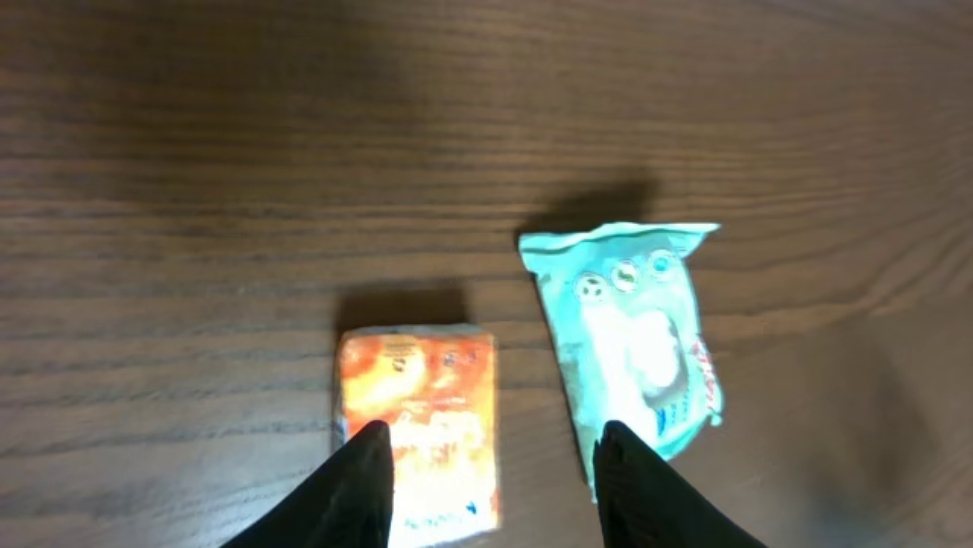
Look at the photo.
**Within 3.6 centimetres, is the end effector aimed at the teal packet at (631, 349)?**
No.

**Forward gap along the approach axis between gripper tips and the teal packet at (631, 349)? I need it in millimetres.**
94

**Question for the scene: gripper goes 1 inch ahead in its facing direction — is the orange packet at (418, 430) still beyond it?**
Yes.

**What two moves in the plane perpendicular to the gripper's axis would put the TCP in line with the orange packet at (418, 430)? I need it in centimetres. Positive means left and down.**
(+2.3, +4.5)

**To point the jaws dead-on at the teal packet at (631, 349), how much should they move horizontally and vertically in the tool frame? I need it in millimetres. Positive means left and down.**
(-57, +42)

